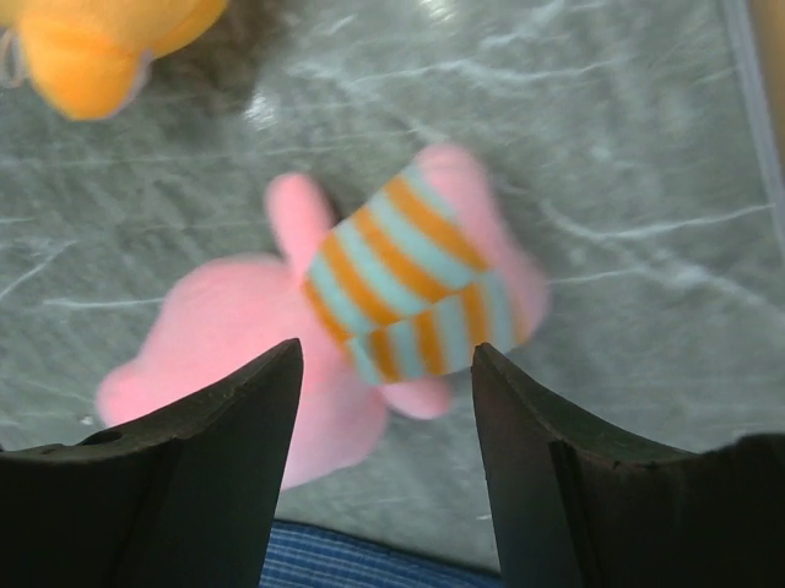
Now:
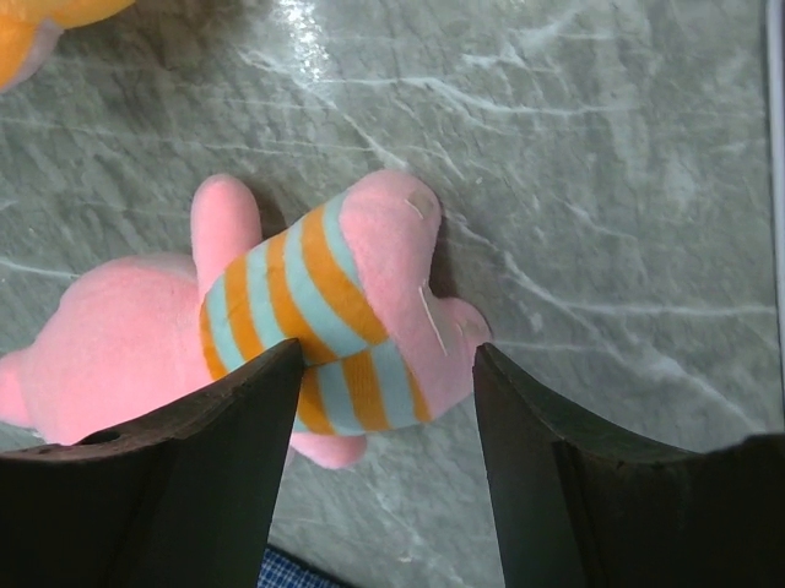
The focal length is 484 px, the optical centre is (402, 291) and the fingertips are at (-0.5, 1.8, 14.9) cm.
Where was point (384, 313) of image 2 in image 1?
[485, 246]
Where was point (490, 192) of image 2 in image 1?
[521, 150]
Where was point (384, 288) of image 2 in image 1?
[480, 227]
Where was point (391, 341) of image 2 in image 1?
[494, 269]
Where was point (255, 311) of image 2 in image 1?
[365, 271]
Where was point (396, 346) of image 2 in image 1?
[499, 273]
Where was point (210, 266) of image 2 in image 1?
[302, 248]
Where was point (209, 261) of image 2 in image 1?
[300, 244]
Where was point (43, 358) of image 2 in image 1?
[163, 358]
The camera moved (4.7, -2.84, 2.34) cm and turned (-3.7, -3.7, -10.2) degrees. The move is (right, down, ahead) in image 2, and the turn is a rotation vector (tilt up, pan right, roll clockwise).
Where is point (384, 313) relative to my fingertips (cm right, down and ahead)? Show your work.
Same point in image 1: (485, 246)
Lens distortion: small
Corrected for the turn = (485, 246) rotated by (3.7, 3.7, 10.2) degrees = (528, 232)
Shift in x = 528 - 384 = 144 px
Pixels from centre = 528 - 402 = 126 px
Depth = (focal length × move right - pixels from centre × move ahead) / shift = (484 × 4.7 - 126 × 2.34) / 144 = (2274.8 - 294.84) / 144 = 1979.96 / 144 = 13.7 cm
Right of the camera = (x - centre x) × depth / focal length = (384 - 402) × 13.7 / 484 = -0.5 cm
Down from the camera = (y - centre y) × depth / focal length = (313 - 291) × 13.7 / 484 = 0.6 cm
Offset = (right, down, depth) - fingertips = (-0.5, 0.6, 13.7) - (-0.5, 1.8, 14.9) = (0.0, -1.2, -1.2) cm
Between the fingers? maybe
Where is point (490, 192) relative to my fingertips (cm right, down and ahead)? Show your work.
Same point in image 1: (521, 150)
Lens distortion: small
Corrected for the turn = (521, 150) rotated by (3.7, 3.7, 10.2) degrees = (584, 140)
Shift in x = 584 - 490 = 94 px
Pixels from centre = 584 - 402 = 182 px
Depth = (focal length × move right - pixels from centre × move ahead) / shift = (484 × 4.7 - 182 × 2.34) / 94 = (2274.8 - 425.88) / 94 = 1848.92 / 94 = 19.7 cm
Right of the camera = (x - centre x) × depth / focal length = (490 - 402) × 19.7 / 484 = 3.6 cm
Down from the camera = (y - centre y) × depth / focal length = (192 - 291) × 19.7 / 484 = -4.0 cm
Offset = (right, down, depth) - fingertips = (3.6, -4.0, 19.7) - (-0.5, 1.8, 14.9) = (4.1, -5.8, 4.8) cm
Between the fingers? no
